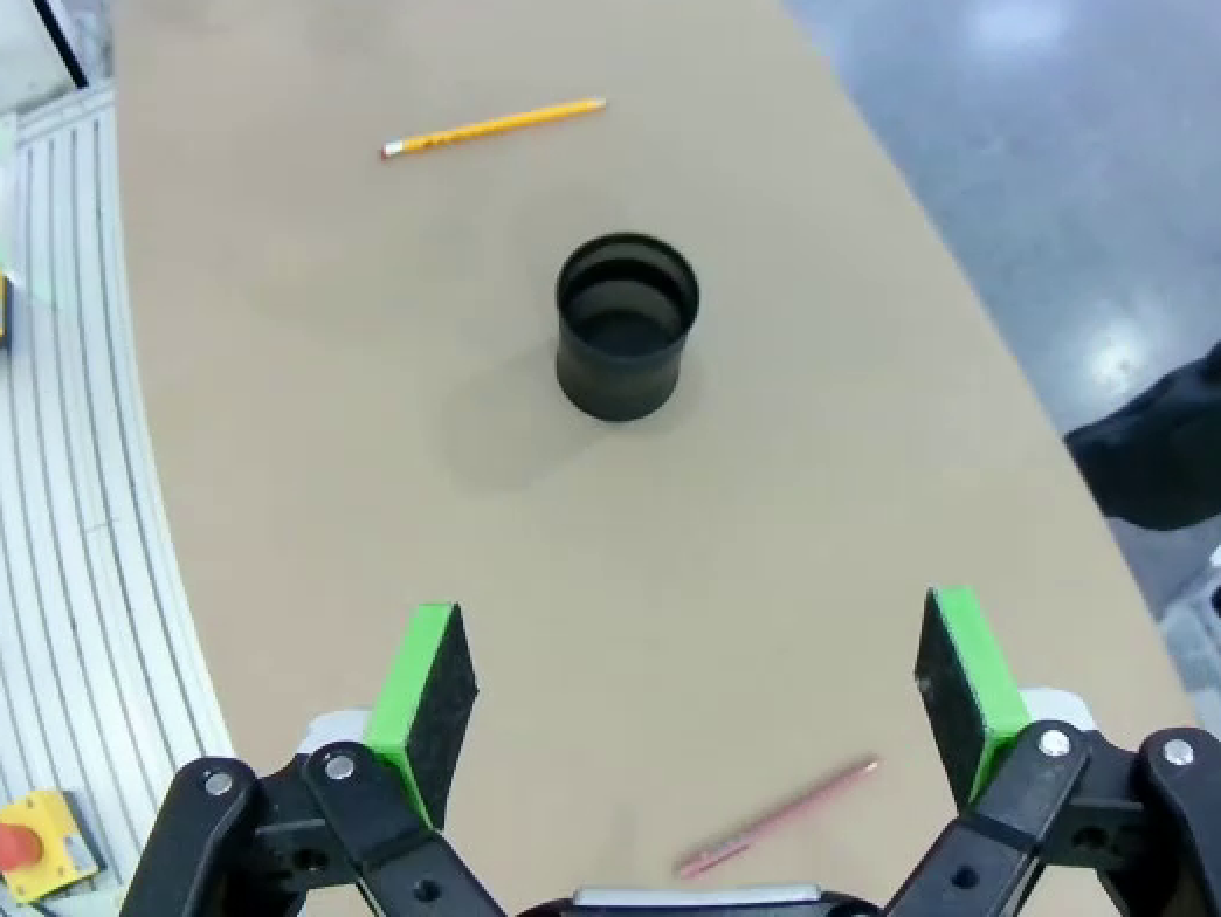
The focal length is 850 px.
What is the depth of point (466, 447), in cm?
53.4
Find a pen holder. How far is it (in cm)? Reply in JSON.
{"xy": [625, 291], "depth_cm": 53.5}
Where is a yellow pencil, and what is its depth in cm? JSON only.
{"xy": [557, 111], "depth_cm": 64.4}
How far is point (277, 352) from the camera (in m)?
0.543
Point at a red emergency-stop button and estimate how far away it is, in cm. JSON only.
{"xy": [22, 845], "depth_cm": 40.9}
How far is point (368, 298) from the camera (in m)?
0.567
